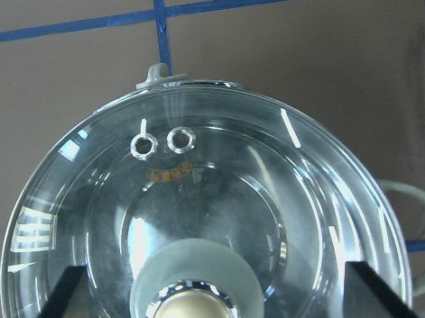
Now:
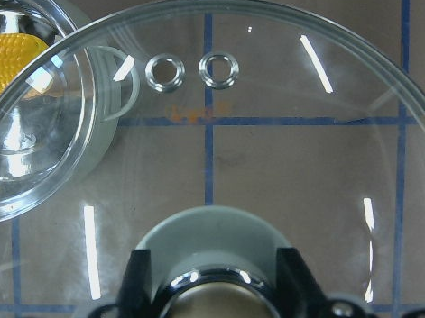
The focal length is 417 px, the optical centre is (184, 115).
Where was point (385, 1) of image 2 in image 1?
out of view
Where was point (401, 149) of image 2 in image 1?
out of view
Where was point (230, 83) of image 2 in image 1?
out of view
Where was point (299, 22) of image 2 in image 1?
out of view
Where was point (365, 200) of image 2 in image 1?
out of view
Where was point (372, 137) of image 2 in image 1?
out of view
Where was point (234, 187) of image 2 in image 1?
out of view
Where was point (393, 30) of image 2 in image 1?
out of view
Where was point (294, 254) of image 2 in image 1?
on the gripper
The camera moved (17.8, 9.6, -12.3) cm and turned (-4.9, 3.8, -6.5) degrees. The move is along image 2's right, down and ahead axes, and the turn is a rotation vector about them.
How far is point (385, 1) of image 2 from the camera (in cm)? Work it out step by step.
Same point in image 1: out of view, so can't triangulate
Depth by eye ≈ 49.9 cm
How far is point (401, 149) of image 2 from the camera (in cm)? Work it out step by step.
Same point in image 1: out of view, so can't triangulate
Depth by eye ≈ 47.3 cm
